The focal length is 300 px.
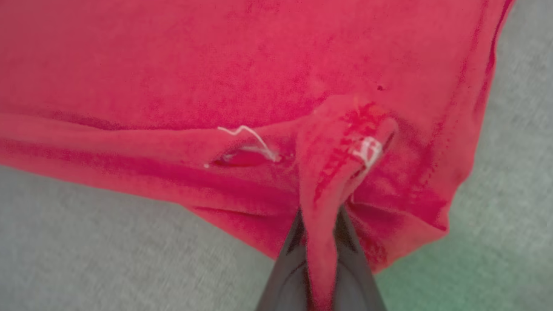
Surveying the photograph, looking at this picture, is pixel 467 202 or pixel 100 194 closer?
pixel 467 202

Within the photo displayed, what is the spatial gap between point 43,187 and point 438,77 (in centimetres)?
18.9

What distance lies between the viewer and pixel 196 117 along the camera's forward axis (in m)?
0.140

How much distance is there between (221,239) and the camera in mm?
126

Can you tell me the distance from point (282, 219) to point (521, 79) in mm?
111

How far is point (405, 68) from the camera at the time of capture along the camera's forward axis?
0.121 m

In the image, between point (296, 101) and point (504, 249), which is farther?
point (296, 101)

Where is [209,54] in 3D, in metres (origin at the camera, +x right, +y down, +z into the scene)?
(-0.031, -0.047, 0.148)

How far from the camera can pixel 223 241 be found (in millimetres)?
126

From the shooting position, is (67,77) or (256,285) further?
(67,77)

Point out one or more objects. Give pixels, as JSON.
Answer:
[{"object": "loose white thread", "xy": [260, 139]}]

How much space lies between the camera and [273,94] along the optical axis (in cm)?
13.5

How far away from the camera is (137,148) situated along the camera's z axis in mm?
138

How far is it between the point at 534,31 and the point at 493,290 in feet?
0.348

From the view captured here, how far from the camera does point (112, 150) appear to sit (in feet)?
0.466

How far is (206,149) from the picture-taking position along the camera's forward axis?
0.129m

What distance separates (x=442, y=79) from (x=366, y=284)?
9.1 centimetres

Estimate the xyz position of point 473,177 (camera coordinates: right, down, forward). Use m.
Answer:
(0.075, 0.008, 0.105)
